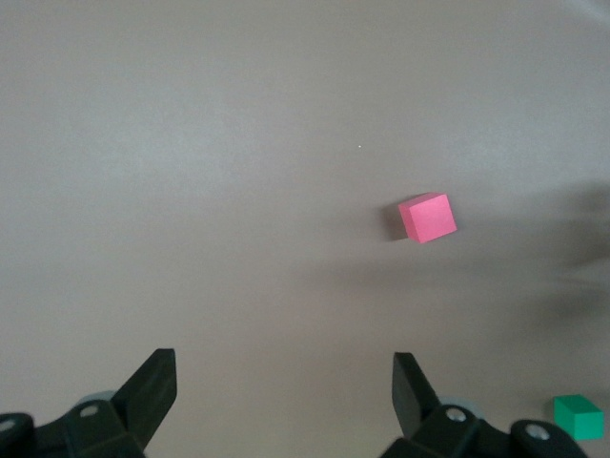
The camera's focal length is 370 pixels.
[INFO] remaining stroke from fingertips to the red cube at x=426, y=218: 397mm
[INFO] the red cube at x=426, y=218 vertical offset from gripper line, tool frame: up 49mm
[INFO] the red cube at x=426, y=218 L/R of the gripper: right
